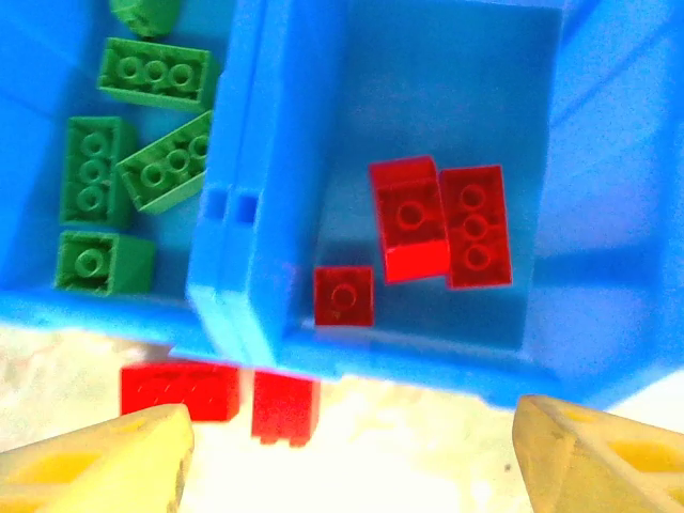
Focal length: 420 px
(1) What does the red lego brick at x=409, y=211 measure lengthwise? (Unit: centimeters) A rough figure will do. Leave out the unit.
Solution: 6
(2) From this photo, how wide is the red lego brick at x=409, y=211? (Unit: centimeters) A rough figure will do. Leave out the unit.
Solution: 3
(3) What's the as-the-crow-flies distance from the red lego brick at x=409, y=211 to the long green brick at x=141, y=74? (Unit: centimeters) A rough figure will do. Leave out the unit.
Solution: 18
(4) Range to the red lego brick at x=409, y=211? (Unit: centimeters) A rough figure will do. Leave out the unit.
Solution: 21
